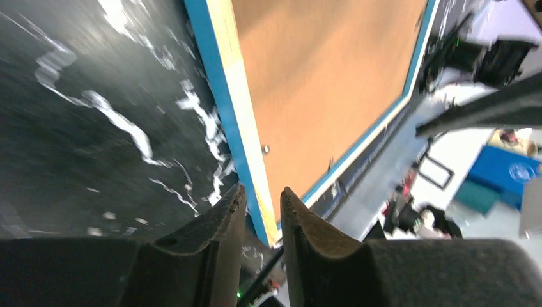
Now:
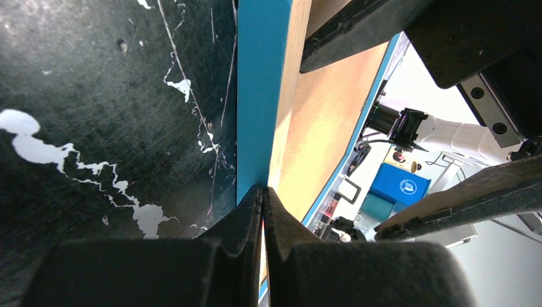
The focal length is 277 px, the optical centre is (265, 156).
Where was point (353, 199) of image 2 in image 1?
[444, 186]
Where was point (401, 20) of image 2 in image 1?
out of view
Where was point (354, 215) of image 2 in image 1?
[445, 204]
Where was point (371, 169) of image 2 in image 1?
[469, 151]
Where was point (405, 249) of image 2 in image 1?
on the gripper
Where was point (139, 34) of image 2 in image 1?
out of view
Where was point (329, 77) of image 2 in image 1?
out of view
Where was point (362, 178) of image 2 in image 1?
[456, 162]
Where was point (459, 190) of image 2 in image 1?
moved
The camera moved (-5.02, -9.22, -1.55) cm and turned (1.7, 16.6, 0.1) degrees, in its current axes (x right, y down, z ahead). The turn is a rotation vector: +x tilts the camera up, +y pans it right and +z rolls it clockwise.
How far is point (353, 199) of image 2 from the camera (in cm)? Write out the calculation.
Same point in image 1: (444, 186)
Lens distortion: small
With the camera's turn undone = (444, 186) rotated by (-1.7, -16.6, -0.1) degrees = (346, 190)
Disparity in y = 190 − 199 = -9 px, too small to triangulate
Depth ≈ 257.1 cm
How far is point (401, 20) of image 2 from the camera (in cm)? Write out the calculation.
Same point in image 1: out of view, so can't triangulate
Depth ≈ 12.2 cm
